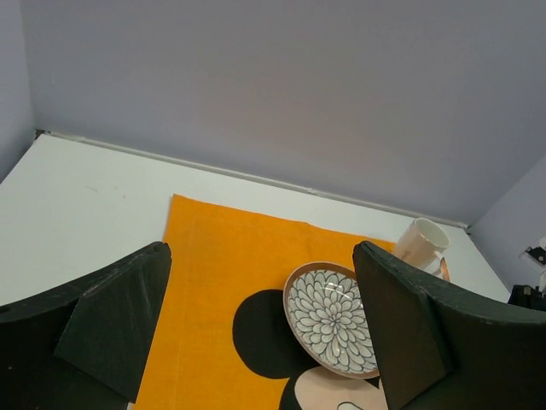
**How far does pixel 26,383 lie from the point of view of this shot? Report lengths in centimetres. Number only.**
7

**How far from the camera would you say pixel 438,358 is? Report lengths in centimetres. Number only.**
8

**Checking: how far is pixel 505,201 from pixel 483,259? Report lengths in centimetres. Number only.**
19

**Between pixel 483,259 and pixel 103,202, which is further from where the shot was taken?**
pixel 483,259

**Depth of pixel 368,377 from the viewer? Report lengths in centimetres. Number only.**
47

**Can you tell how far pixel 307,301 is from the camera? Report lengths in centimetres. Number only.**
56

